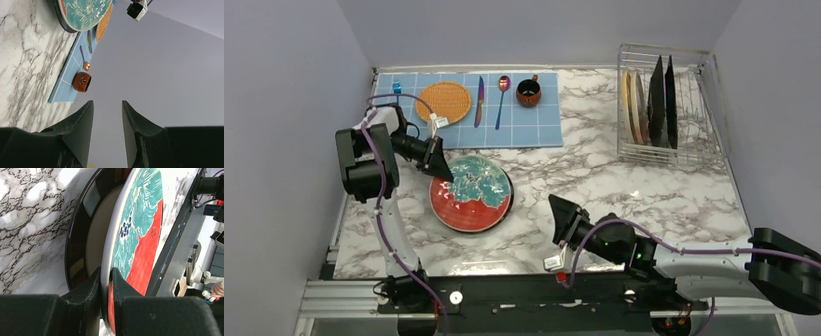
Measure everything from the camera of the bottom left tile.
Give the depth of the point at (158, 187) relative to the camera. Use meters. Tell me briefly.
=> The point at (158, 187) sits 0.198 m from the camera.
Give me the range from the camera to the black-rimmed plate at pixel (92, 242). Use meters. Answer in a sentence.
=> The black-rimmed plate at pixel (92, 242) sits 0.154 m from the camera.
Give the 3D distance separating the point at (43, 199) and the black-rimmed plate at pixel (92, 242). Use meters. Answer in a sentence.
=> In the real scene, the point at (43, 199) and the black-rimmed plate at pixel (92, 242) are separated by 0.060 m, point to point.
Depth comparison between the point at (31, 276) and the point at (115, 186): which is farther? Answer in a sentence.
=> Between the point at (31, 276) and the point at (115, 186), the more distant from the lens is the point at (115, 186).
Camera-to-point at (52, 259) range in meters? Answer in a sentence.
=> From the lens, the point at (52, 259) is about 0.141 m away.
